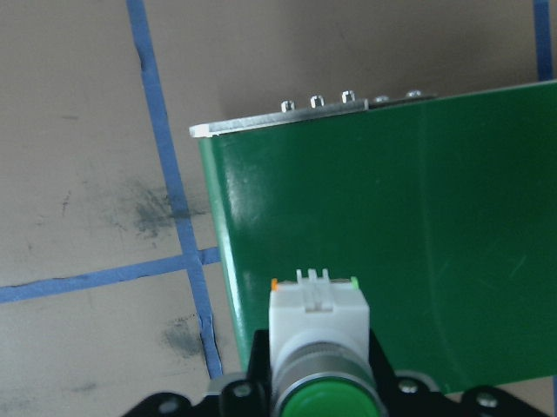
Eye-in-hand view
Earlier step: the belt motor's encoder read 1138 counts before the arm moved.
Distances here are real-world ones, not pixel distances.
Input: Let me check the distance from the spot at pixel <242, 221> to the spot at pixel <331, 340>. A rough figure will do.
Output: About 0.08 m
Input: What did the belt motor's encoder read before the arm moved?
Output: The encoder read 1138 counts.
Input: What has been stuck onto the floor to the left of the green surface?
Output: Strips of blue tape are stuck on the floor there.
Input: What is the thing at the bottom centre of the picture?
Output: It is a white housing with a metal ring and a round green button.
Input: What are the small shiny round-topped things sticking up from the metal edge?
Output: Bolts or screws
